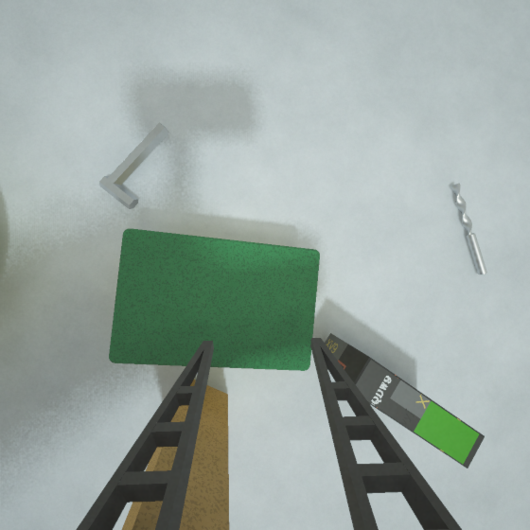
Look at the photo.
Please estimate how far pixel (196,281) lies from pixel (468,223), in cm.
About 19.8 cm.
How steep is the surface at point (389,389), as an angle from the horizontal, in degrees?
About 0°.
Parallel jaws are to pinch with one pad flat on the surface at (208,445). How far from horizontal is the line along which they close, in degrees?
About 0°.
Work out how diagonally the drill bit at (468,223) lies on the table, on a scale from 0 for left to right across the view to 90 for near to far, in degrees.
About 71°.
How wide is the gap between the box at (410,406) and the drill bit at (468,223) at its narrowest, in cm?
About 9.9 cm.
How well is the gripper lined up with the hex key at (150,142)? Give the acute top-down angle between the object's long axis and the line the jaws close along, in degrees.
About 50°.
